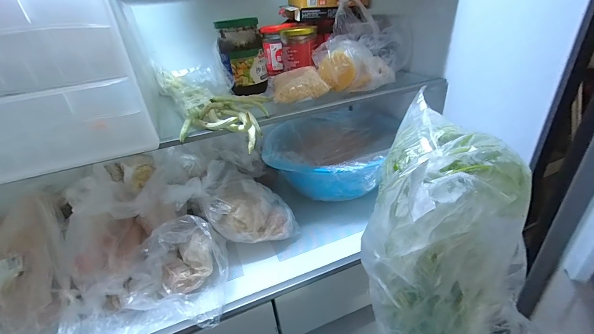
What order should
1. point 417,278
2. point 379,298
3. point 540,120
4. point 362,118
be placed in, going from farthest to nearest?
point 362,118, point 540,120, point 379,298, point 417,278

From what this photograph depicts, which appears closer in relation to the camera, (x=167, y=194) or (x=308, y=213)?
(x=167, y=194)

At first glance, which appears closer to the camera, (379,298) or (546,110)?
(379,298)

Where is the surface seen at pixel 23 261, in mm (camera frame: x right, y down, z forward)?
(-367, 127, 375)

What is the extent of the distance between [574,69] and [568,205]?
0.535 ft

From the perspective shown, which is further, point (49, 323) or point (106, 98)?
point (49, 323)

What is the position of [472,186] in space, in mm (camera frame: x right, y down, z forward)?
(118, 13, 187)

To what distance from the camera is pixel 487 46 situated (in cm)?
39.3

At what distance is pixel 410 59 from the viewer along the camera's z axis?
1.708ft

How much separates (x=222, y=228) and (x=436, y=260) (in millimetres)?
296

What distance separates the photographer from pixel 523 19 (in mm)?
346

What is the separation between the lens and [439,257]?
21.6 centimetres

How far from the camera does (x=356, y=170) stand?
443 mm

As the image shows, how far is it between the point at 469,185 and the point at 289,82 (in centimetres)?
30.3

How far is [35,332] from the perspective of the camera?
341mm

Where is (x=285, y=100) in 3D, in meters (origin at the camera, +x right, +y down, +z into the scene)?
(-0.018, -0.101, 0.423)

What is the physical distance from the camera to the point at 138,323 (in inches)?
14.31

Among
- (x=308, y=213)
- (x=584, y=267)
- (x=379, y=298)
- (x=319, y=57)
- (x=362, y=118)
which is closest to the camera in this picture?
(x=379, y=298)

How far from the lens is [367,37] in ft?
1.63

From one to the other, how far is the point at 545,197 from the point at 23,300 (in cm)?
69.1

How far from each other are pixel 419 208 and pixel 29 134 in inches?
14.44

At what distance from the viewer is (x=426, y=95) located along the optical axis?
1.636ft

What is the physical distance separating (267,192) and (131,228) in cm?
21.3
